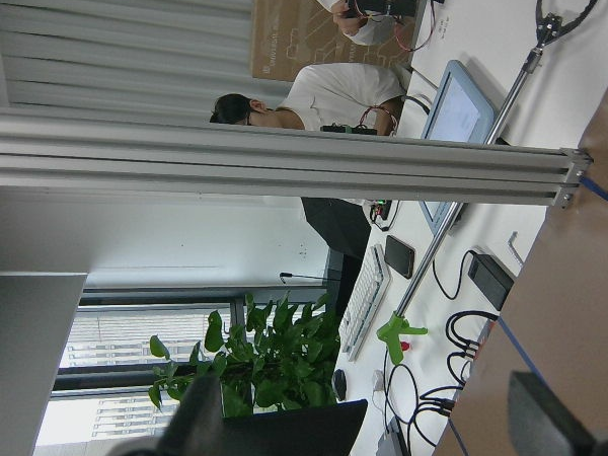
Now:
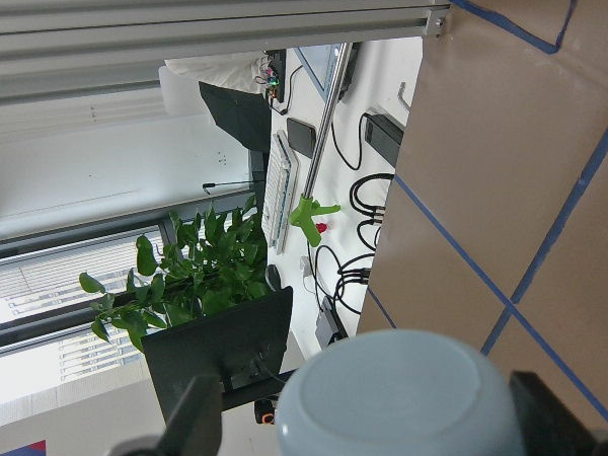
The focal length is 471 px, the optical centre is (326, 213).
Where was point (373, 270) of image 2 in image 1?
[459, 405]
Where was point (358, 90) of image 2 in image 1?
[466, 227]
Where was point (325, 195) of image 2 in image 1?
[415, 315]
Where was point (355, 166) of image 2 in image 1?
[451, 296]
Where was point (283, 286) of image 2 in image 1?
[350, 395]
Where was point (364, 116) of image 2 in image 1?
[470, 252]
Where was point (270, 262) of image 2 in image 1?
[338, 367]
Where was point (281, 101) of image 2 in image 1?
[384, 219]
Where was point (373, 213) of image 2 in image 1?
[466, 346]
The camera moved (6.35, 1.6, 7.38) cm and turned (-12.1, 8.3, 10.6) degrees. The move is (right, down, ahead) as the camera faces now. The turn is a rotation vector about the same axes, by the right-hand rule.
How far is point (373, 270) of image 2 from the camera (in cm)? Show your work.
Match in image 1: (459, 405)
Lens distortion: small
With the camera's turn undone = (459, 405) rotated by (12.1, -8.3, -10.6) degrees = (404, 274)
Parallax in x = 404 - 373 = 31 px
Pixels from centre = 404 - 326 = 78 px
Depth = (focal length * move right - pixels from centre * move ahead) / parallax = (471 * 6.35 - 78 * 7.38) / 31 = (2990.85 - 575.64) / 31 = 2415.21 / 31 = 77.9 cm
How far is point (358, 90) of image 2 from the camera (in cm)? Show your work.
Match in image 1: (466, 227)
Lens distortion: small
With the camera's turn undone = (466, 227) rotated by (12.1, -8.3, -10.6) degrees = (388, 108)
Parallax in x = 388 - 358 = 30 px
Pixels from centre = 388 - 326 = 62 px
Depth = (focal length * move right - pixels from centre * move ahead) / parallax = (471 * 6.35 - 62 * 7.38) / 30 = (2990.85 - 457.56) / 30 = 2533.29 / 30 = 84.4 cm
